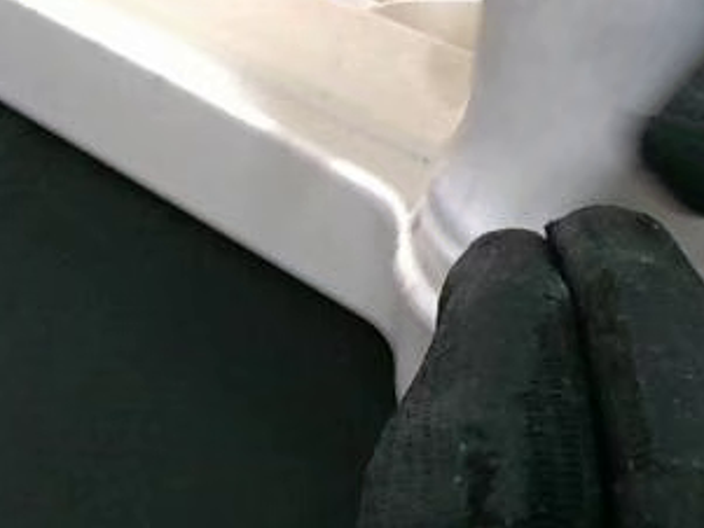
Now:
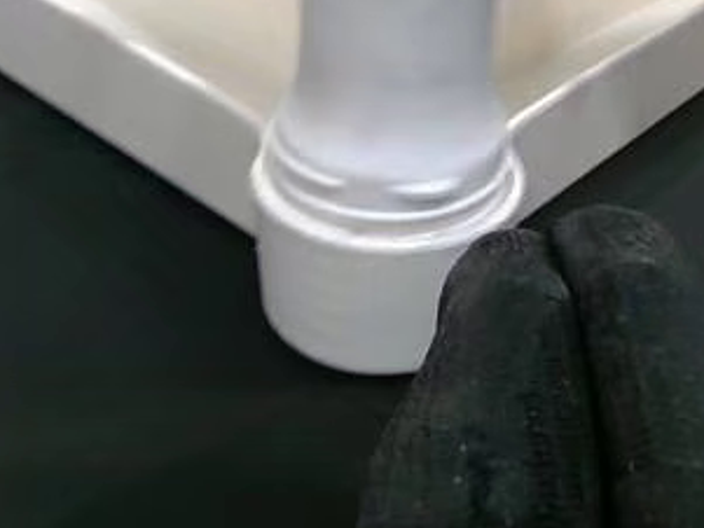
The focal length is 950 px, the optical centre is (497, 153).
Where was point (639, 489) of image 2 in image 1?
on the gripper
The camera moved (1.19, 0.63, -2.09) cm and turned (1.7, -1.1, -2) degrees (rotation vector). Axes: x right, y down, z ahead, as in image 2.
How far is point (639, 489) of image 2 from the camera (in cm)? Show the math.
Match in image 1: it moves with the camera, so can't triangulate
Depth by eye ≈ 6.0 cm
